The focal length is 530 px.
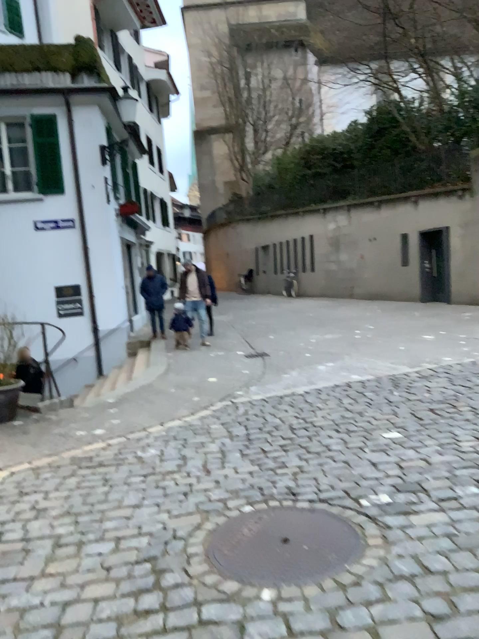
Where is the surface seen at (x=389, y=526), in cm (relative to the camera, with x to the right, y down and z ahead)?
(73, 103, 254)

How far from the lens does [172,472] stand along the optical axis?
3576 millimetres

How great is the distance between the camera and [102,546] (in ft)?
8.55

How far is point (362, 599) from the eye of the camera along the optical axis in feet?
6.49

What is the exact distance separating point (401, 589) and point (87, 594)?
4.19 ft

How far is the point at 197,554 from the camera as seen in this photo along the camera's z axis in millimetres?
2420

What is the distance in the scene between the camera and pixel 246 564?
2.30 meters

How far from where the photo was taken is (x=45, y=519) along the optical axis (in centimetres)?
302

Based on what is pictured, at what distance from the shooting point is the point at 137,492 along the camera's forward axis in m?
3.26

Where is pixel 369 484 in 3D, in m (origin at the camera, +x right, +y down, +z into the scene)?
(0.77, 1.01, 3.09)

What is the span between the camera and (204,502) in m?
3.00

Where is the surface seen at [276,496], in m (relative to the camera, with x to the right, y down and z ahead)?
(0.22, 1.05, 3.00)

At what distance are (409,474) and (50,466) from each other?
255 centimetres

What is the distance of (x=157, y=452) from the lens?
4.08 m
